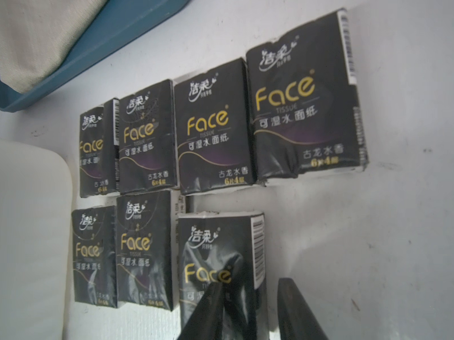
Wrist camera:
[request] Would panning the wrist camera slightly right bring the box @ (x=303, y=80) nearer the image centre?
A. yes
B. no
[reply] A.
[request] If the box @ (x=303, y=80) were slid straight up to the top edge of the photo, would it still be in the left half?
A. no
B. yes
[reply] A.
